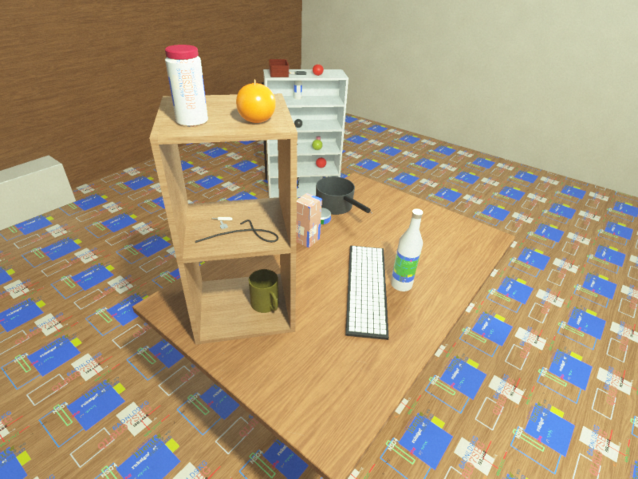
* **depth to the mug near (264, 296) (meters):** 1.2
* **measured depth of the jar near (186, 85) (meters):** 0.8
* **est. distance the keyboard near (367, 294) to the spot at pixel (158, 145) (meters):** 0.8
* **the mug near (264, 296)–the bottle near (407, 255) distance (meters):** 0.5
